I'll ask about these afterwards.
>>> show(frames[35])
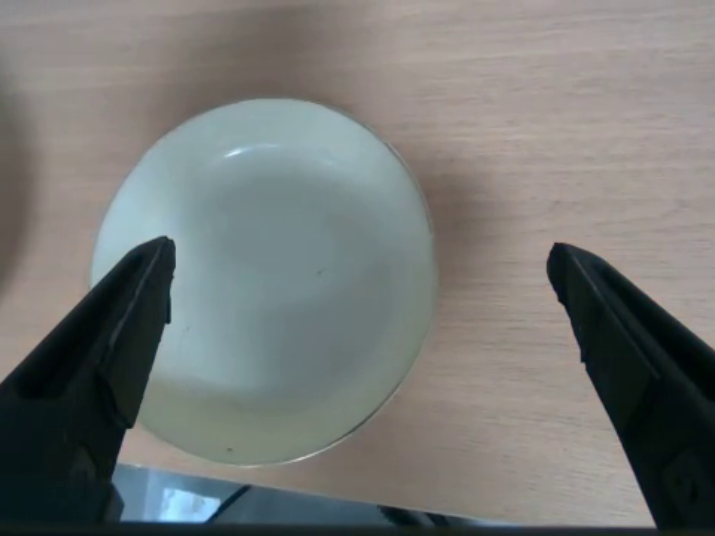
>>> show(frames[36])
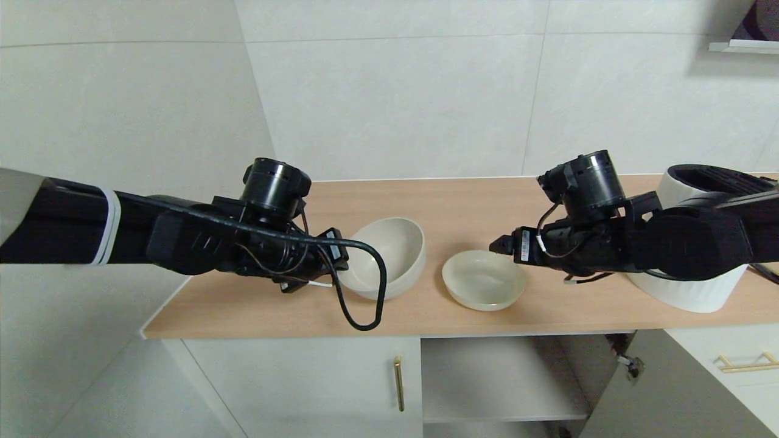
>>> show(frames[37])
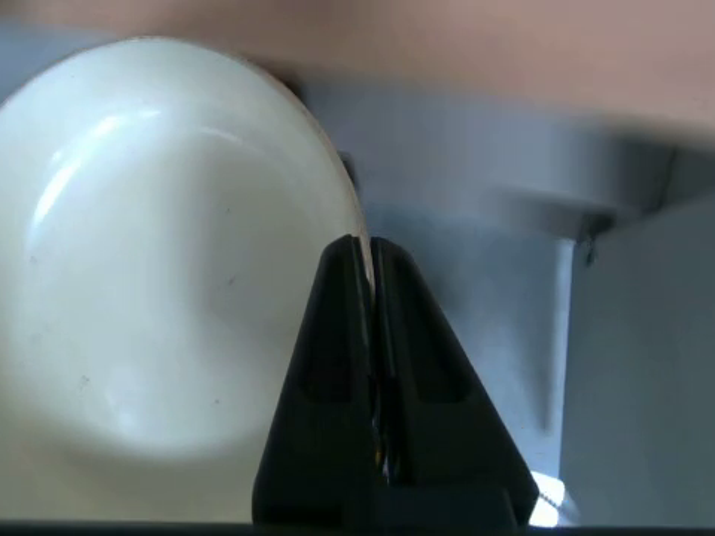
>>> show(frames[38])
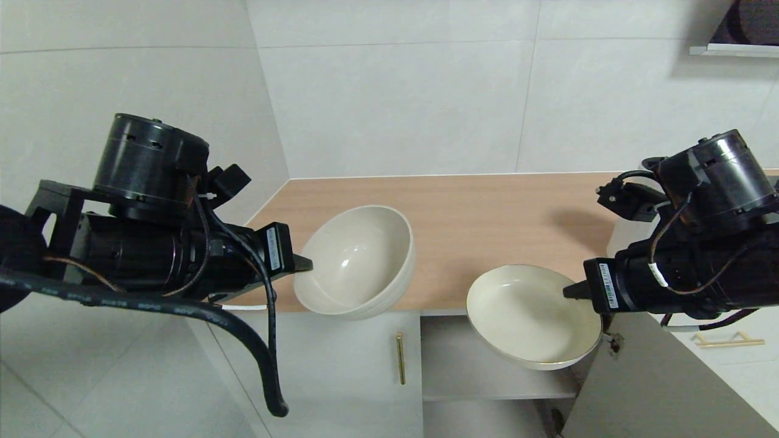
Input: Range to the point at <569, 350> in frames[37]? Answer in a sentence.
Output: The distance between the camera and the point at <569, 350> in frames[37] comes out to 79.5 cm.
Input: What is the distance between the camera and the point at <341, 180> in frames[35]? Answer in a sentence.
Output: Along the camera's viewing axis, the point at <341, 180> in frames[35] is 19.4 cm out.
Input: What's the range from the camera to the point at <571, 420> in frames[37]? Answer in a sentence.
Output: The depth at the point at <571, 420> in frames[37] is 76.8 cm.
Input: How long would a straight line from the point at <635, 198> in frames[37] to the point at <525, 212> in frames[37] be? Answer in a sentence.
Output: Measured in 3D, the distance from the point at <635, 198> in frames[37] to the point at <525, 212> in frames[37] is 29.7 cm.
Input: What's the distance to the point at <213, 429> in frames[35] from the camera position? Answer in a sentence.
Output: Along the camera's viewing axis, the point at <213, 429> in frames[35] is 18.2 cm out.
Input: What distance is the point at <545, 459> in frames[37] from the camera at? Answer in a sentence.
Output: The point at <545, 459> in frames[37] appears at a camera distance of 97.3 cm.
